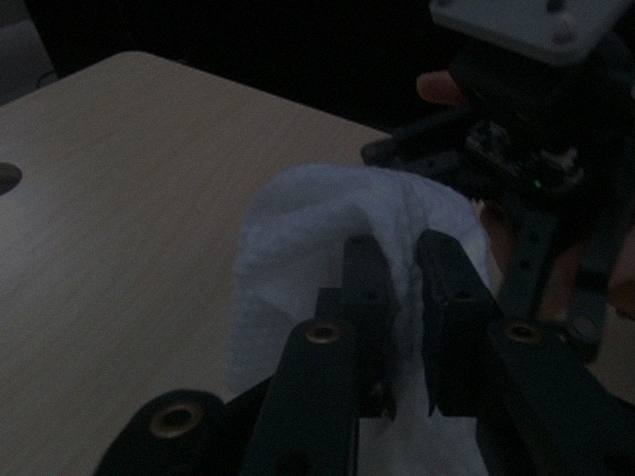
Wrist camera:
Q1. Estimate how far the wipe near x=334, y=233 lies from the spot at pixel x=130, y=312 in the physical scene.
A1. ~9.3 inches

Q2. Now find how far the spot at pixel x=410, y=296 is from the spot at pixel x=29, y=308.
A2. ~11.4 inches

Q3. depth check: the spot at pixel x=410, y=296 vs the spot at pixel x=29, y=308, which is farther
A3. The spot at pixel x=29, y=308

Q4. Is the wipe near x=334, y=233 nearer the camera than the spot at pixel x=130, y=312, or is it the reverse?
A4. The wipe near x=334, y=233

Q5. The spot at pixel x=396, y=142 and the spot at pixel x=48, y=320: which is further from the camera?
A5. The spot at pixel x=48, y=320

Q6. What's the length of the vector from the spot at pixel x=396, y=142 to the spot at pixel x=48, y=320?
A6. ~9.7 inches

